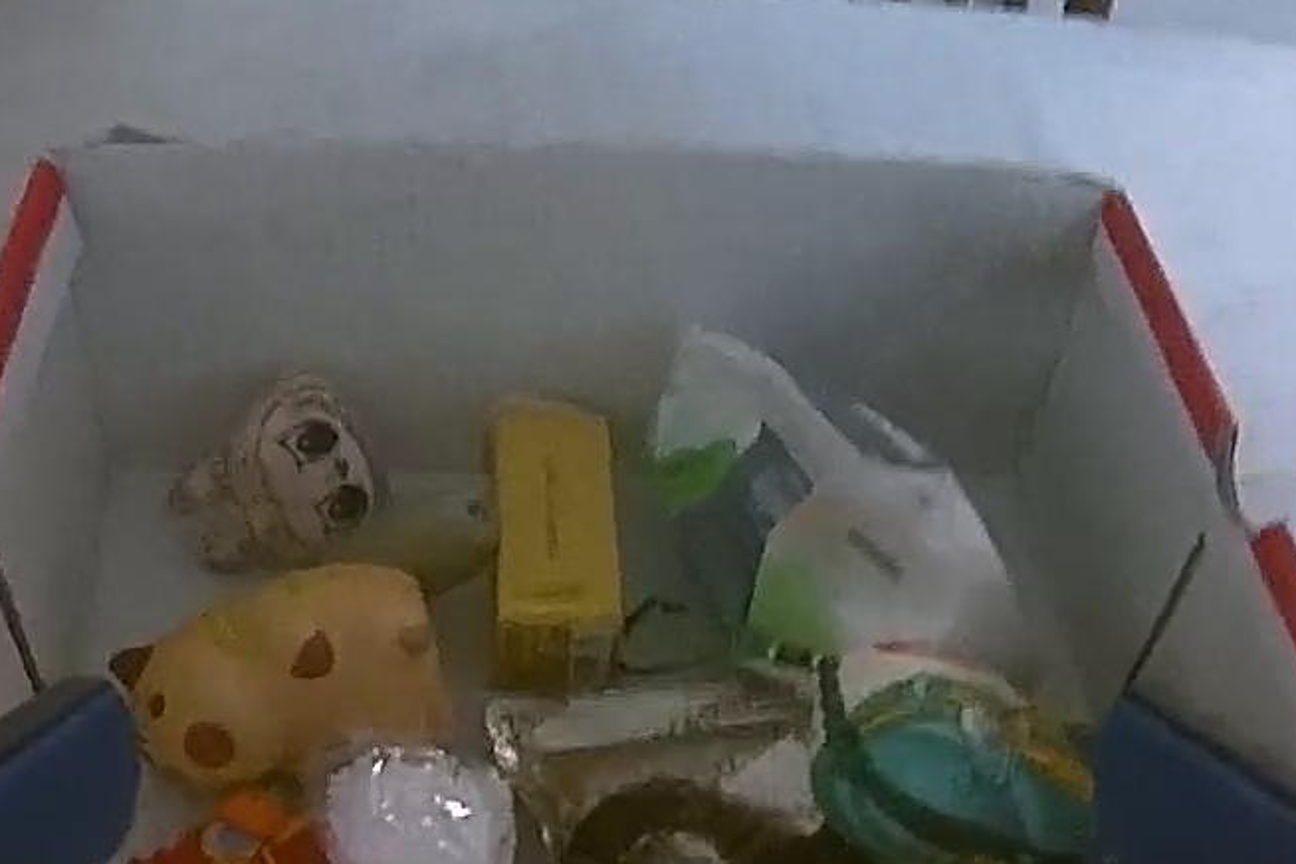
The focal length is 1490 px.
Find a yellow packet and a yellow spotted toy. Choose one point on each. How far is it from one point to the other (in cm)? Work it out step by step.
Yellow packet: pixel (555, 538), depth ≈ 36.5 cm
Yellow spotted toy: pixel (288, 686), depth ≈ 31.3 cm
Offset in the image plane ≈ 6.3 cm
Depth offset = 36.5 - 31.3 = 5.2 cm
Straight-line distance = sqrt(offset in the image plane^2 + depth offset^2) = sqrt(6.3^2 + 5.2^2) = 8.2 cm
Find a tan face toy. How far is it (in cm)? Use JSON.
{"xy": [284, 492], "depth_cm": 37.4}
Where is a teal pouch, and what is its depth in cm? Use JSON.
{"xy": [948, 765], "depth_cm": 25.4}
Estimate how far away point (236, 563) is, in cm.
38.1
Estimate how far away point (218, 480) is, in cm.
37.5
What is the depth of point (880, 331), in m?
0.399
